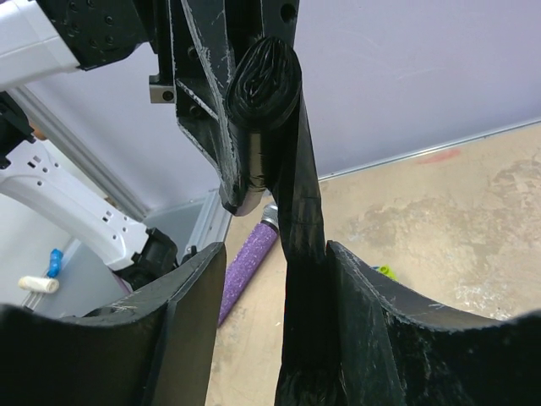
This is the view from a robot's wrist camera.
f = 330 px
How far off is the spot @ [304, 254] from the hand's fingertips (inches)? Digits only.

1.5

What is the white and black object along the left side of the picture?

Part of a robot arm

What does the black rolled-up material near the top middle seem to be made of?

It seems to be made of thin, shiny plastic.

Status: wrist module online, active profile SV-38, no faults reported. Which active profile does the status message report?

SV-38

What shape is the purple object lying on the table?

It is long and roughly cylindrical, like a tube.

